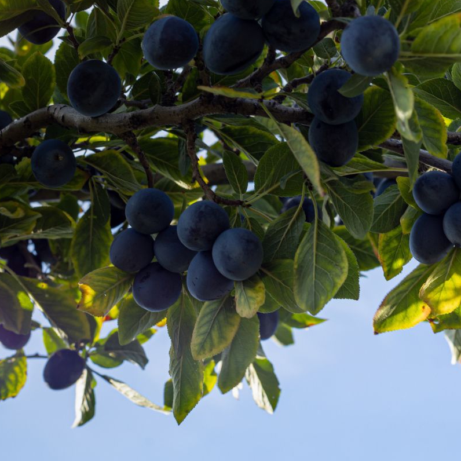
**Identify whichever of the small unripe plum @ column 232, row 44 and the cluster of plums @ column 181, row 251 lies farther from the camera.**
cluster of plums

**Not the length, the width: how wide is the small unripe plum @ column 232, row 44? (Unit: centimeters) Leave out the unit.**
3.1

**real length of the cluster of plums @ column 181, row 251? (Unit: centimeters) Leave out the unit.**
8.1

